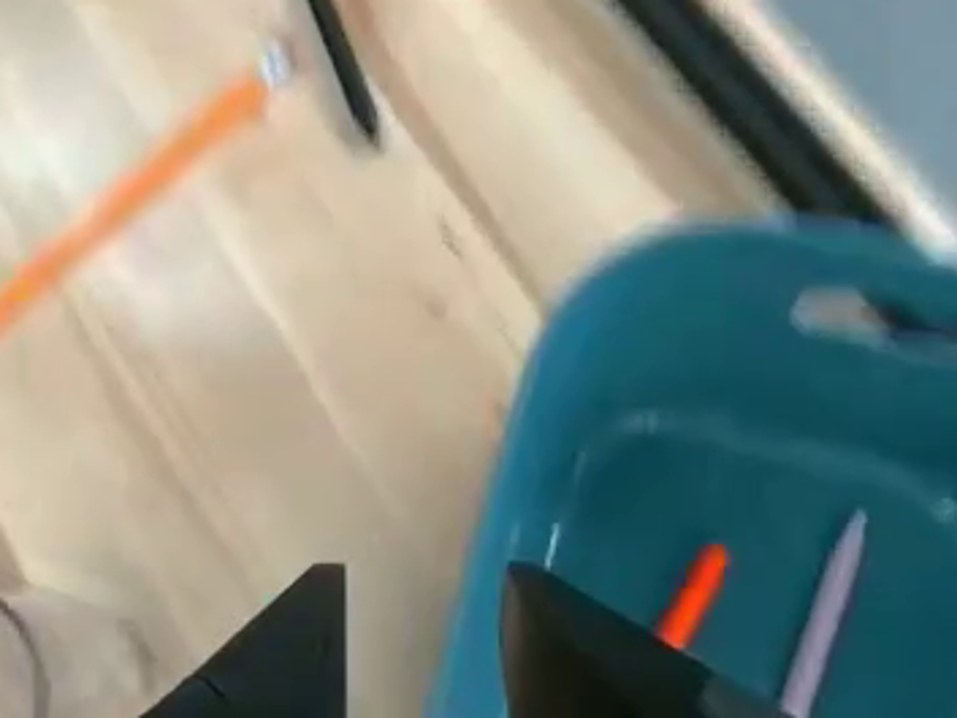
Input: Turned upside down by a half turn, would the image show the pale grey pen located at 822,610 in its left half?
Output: yes
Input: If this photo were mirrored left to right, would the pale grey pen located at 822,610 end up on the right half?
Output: no
